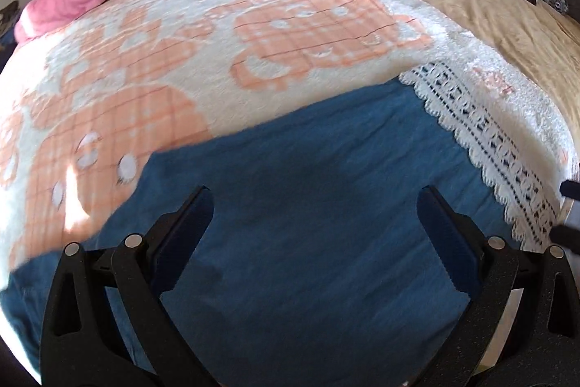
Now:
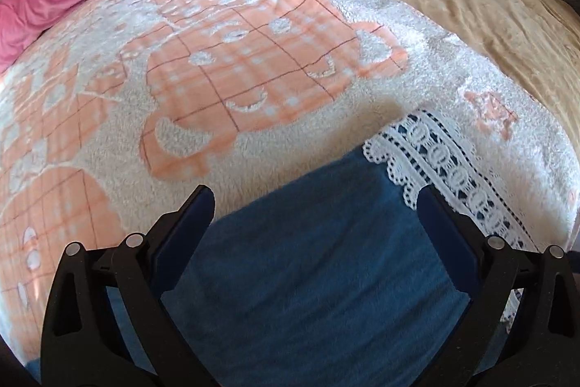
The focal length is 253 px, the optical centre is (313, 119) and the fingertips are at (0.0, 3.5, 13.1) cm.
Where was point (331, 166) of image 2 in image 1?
[376, 85]
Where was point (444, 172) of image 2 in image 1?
[452, 97]
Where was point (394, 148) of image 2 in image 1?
[419, 78]
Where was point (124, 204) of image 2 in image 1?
[210, 107]
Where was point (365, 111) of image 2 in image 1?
[400, 65]
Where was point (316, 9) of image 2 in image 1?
[366, 3]
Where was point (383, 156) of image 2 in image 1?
[411, 81]
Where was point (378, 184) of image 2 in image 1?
[408, 95]
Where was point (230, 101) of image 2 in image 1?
[305, 50]
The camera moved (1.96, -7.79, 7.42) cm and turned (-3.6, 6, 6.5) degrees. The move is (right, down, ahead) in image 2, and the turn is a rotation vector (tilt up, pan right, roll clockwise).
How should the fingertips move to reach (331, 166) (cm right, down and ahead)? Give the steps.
Match in image 1: (376, 85)
Lens distortion: small
Without the rotation = (376, 85) rotated by (3.6, -6, -6.5) degrees = (344, 64)
Shift in y = 64 - 166 = -102 px
Pixels from centre = 64 - 119 = -55 px
Depth = (focal length · move down - pixels from centre · move ahead) / shift = (253 · (-7.79) - (-55) · 7.42) / (-102) = (-1970.87 - (-408.1)) / (-102) = -1562.77 / (-102) = 15.3 cm
Right of the camera = (x - centre x) · depth / focal length = (331 - 313) · 15.3 / 253 = 1.1 cm
Down from the camera = (y - centre y) · depth / focal length = (166 - 119) · 15.3 / 253 = 2.8 cm
Offset = (right, down, depth) - fingertips = (1.1, 2.8, 15.3) - (0.0, 3.5, 13.1) = (1.1, -0.7, 2.2) cm
Between the fingers? no
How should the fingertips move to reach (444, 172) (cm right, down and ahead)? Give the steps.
Match in image 1: (452, 97)
Lens distortion: too large to triangulate
Depth by eye ≈ 13.6 cm
Right of the camera ≈ 7.9 cm
Down from the camera ≈ 3.2 cm
Offset = (right, down, depth) - fingertips = (7.9, 3.2, 13.6) - (0.0, 3.5, 13.1) = (7.9, -0.3, 0.5) cm
Between the fingers? no
